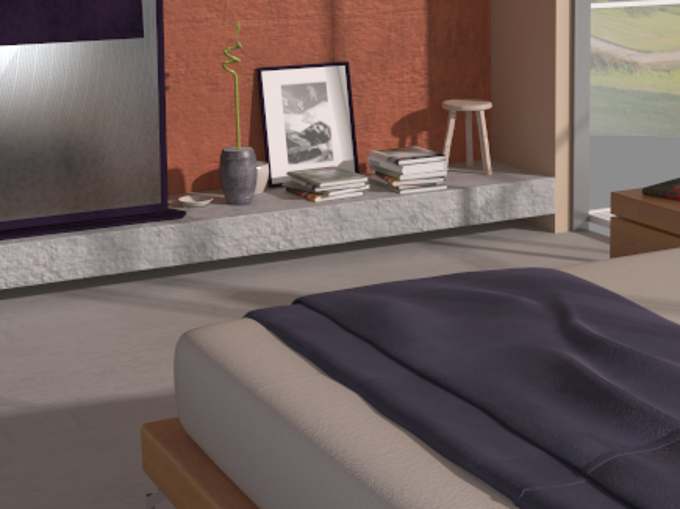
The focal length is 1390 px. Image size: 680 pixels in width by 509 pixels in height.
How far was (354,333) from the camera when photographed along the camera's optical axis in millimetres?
3218

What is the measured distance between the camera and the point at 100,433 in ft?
14.0

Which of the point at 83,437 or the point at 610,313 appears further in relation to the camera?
the point at 83,437

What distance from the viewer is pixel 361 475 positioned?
2484mm

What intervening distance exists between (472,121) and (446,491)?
184 inches

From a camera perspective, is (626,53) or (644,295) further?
(626,53)

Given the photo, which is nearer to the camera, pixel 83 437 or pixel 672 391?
pixel 672 391

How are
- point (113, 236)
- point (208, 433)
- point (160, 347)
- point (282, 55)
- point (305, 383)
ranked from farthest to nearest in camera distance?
point (282, 55), point (113, 236), point (160, 347), point (208, 433), point (305, 383)

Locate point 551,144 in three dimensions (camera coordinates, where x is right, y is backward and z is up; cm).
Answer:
(100, -650, 52)

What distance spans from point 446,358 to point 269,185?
3504 millimetres

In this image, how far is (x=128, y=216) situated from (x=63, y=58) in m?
0.71

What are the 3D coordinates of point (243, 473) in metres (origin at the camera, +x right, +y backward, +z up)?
(-0.20, -2.95, -0.45)

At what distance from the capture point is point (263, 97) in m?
6.36

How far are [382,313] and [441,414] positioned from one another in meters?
0.58

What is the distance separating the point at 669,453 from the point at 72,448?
220cm

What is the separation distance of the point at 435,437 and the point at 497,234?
406 cm

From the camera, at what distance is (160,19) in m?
5.68

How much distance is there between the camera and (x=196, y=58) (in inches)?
245

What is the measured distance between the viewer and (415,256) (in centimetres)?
621

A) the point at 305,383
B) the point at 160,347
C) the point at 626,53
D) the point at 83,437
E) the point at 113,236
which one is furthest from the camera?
the point at 626,53

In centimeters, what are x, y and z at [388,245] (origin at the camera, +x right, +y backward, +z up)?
(23, -641, 4)

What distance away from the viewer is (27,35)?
5.45 metres

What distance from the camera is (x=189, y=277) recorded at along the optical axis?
597 cm
